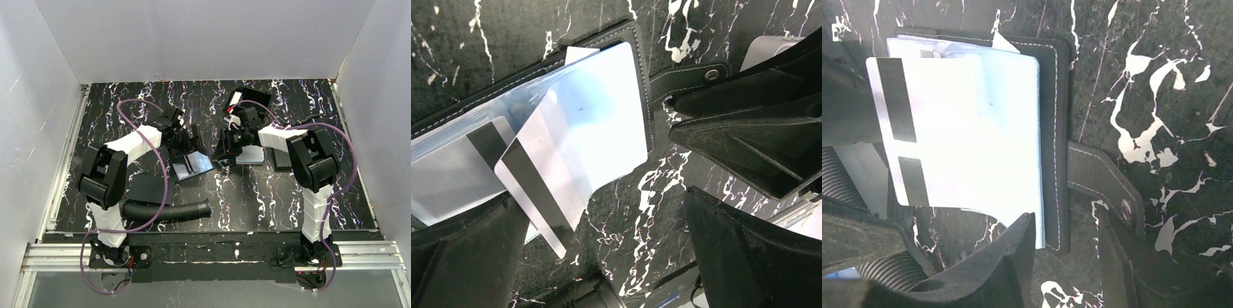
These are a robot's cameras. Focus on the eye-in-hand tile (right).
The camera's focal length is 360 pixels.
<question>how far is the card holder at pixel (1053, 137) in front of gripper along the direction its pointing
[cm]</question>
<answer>3.1 centimetres</answer>
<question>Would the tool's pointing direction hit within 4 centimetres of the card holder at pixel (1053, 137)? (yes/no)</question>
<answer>yes</answer>
